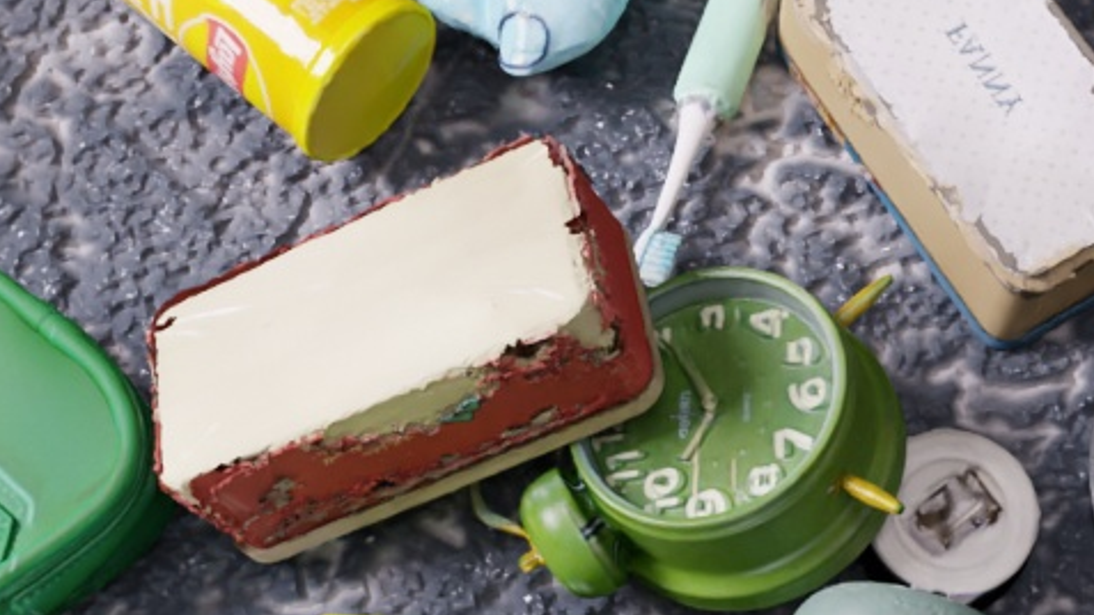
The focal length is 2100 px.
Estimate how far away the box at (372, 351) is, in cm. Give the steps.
Endpoints: (156, 468), (636, 269)
Real span ≈ 17.7 cm
Apparent span = √((636 − 156)² + (468 − 269)²) = 520 px
Distance = focal length × real span ÷ apparent span = 2100 × 17.7 ÷ 520 = 71.5 cm
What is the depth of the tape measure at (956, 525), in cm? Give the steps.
Endpoints: (984, 435), (930, 591)
Real span ≈ 5.9 cm
Apparent span = √((984 − 930)² + (591 − 435)²) = 165 px
Distance = focal length × real span ÷ apparent span = 2100 × 5.9 ÷ 165 = 75.1 cm
